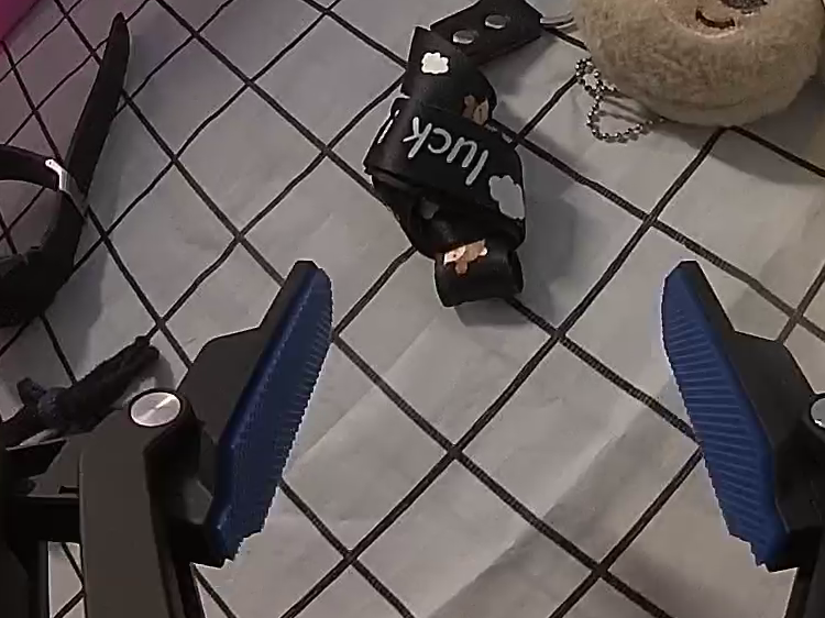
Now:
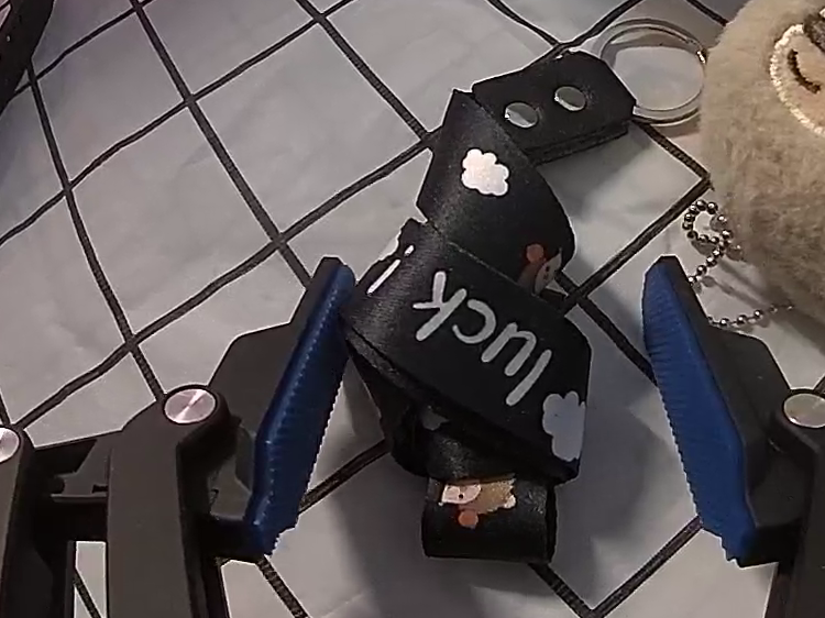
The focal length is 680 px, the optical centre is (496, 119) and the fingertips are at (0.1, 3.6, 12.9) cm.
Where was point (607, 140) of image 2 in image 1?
[526, 42]
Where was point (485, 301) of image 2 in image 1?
[443, 127]
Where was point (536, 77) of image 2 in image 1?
[472, 13]
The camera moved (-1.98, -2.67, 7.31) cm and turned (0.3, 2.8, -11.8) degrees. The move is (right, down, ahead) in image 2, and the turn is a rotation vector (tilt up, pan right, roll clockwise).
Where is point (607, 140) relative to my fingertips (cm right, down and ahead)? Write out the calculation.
Match in image 1: (526, 42)
Lens distortion: small
Without the rotation = (526, 42) rotated by (-0.3, -2.8, 11.8) degrees = (508, 50)
Disparity in x = 508 − 607 = -99 px
Pixels from centre = 508 − 496 = 12 px
Depth = (focal length × move right − pixels from centre × move ahead) ÷ disparity = (680 × (-1.98) − 12 × 7.31) ÷ (-99) = (-1346.4 − 87.72) ÷ (-99) = -1434.12 ÷ (-99) = 14.5 cm
Right of the camera = (x − centre x) × depth ÷ focal length = (607 − 496) × 14.5 ÷ 680 = 2.4 cm
Down from the camera = (y − centre y) × depth ÷ focal length = (140 − 119) × 14.5 ÷ 680 = 0.4 cm
From the fingertips = (right, down, depth) − fingertips = (2.4, 0.4, 14.5) − (0.1, 3.6, 12.9) = (2.3, -3.2, 1.6) cm
Between the fingers? no
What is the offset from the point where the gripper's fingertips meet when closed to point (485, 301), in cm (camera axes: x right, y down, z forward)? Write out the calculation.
Match in image 1: (443, 127)
Lens distortion: small
Without the rotation = (443, 127) rotated by (-0.3, -2.8, 11.8) degrees = (409, 116)
Disparity in y = 116 − 301 = -185 px
Pixels from centre = 116 − 119 = -3 px
Depth = (focal length × move down − pixels from centre × move ahead) ÷ disparity = (680 × (-2.67) − (-3) × 7.31) ÷ (-185) = (-1815.6 − (-21.93)) ÷ (-185) = -1793.67 ÷ (-185) = 9.7 cm
Right of the camera = (x − centre x) × depth ÷ focal length = (485 − 496) × 9.7 ÷ 680 = -0.2 cm
Down from the camera = (y − centre y) × depth ÷ focal length = (301 − 119) × 9.7 ÷ 680 = 2.6 cm
From the fingertips = (right, down, depth) − fingertips = (-0.2, 2.6, 9.7) − (0.1, 3.6, 12.9) = (-0.3, -1.0, -3.2) cm
Between the fingers? maybe
